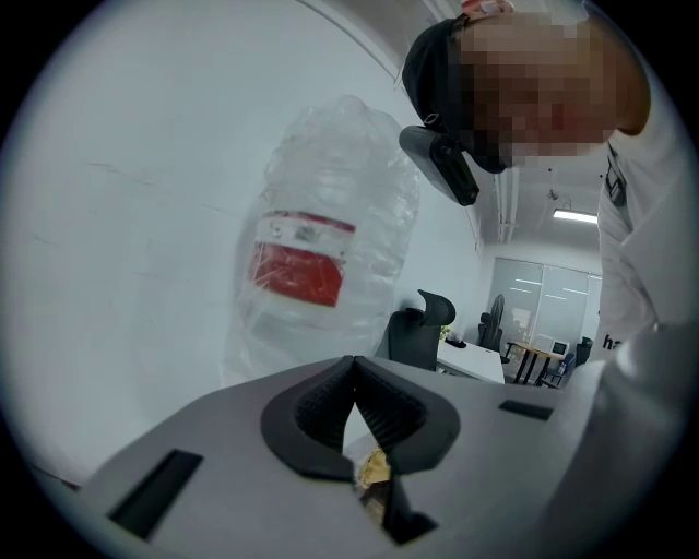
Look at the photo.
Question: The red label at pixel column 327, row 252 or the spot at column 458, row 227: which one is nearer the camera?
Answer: the red label at pixel column 327, row 252

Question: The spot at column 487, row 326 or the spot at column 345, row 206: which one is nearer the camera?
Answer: the spot at column 345, row 206

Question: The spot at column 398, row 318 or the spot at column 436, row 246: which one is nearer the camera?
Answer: the spot at column 398, row 318

